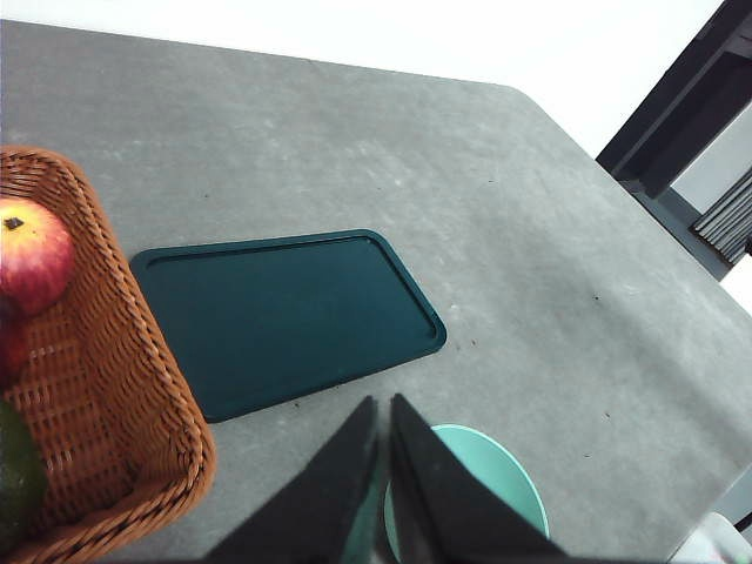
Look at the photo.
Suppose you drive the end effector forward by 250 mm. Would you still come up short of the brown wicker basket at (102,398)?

no

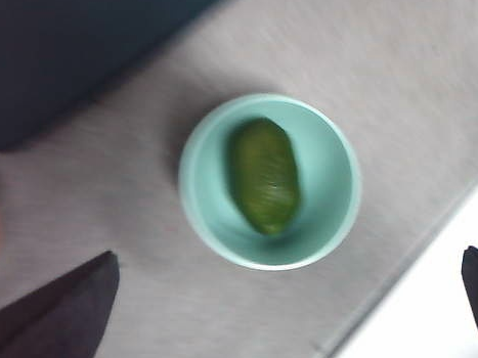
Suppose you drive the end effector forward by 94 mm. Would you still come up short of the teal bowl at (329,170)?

yes

